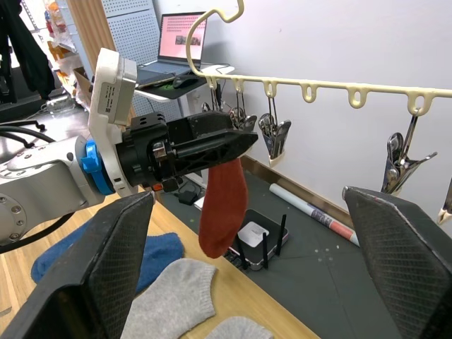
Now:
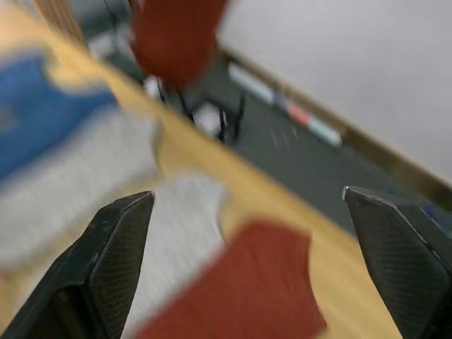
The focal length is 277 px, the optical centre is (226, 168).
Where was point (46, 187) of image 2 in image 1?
[129, 324]
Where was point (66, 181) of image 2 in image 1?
[143, 319]
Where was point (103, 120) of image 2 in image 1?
[172, 265]
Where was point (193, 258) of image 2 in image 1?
out of view
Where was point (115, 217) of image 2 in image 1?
on the gripper
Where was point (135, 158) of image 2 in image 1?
[196, 301]
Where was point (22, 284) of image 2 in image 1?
out of view
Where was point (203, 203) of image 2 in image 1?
out of view
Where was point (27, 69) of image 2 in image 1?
hidden
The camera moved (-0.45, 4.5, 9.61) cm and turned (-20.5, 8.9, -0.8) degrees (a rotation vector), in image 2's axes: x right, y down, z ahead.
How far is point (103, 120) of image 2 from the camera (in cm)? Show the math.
Same point in image 1: (172, 265)
Lens distortion: small
Without the rotation = (172, 265) rotated by (20.5, -8.9, 0.8) degrees = (129, 163)
Parallax in y = 163 - 120 = 43 px
Pixels from centre = 163 - 168 = -5 px
Depth = (focal length × move down - pixels from centre × move ahead) / parallax = (277 × 4.5 - (-5) × 9.61) / 43 = (1246.5 - (-48.05)) / 43 = 1294.55 / 43 = 30.1 cm
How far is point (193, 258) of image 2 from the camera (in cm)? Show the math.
Same point in image 1: out of view, so can't triangulate
Depth by eye ≈ 22.0 cm
